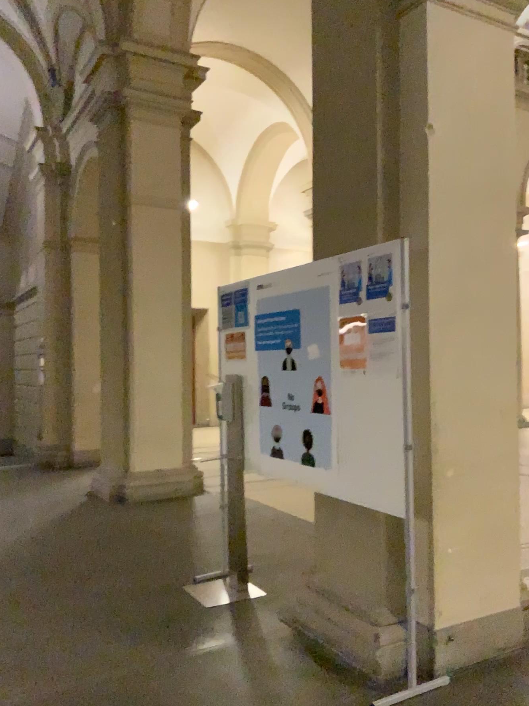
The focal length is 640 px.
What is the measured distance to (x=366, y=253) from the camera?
2912 millimetres

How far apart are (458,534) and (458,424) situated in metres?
0.51

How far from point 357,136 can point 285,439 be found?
5.27 ft

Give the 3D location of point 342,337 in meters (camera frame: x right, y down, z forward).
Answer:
(0.36, -0.07, 2.97)

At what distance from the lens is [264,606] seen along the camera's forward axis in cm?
364

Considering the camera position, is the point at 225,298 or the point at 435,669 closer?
the point at 435,669

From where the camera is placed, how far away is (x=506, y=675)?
285 centimetres

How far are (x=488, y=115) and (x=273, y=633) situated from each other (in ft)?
9.19

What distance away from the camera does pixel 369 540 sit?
2.97 metres

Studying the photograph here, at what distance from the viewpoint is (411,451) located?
2.76 meters

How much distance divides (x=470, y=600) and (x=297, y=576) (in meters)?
1.36

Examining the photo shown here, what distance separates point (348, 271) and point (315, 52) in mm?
1255

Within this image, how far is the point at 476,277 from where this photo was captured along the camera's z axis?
3033 mm

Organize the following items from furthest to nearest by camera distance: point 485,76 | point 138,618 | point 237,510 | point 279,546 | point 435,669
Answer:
point 279,546 > point 237,510 > point 138,618 > point 485,76 > point 435,669

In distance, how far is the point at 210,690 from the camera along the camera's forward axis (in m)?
2.73

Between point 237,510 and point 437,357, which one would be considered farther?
point 237,510

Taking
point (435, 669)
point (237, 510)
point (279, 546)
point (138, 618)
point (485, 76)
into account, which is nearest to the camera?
point (435, 669)

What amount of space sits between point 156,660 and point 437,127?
2804mm

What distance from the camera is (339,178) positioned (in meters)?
3.18

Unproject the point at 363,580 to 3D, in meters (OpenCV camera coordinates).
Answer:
(0.46, 1.06, 2.99)

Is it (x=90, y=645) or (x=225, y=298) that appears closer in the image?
(x=90, y=645)

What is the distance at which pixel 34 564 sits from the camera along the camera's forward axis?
4.45m

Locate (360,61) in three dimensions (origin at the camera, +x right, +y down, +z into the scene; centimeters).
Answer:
(46, -140, 306)
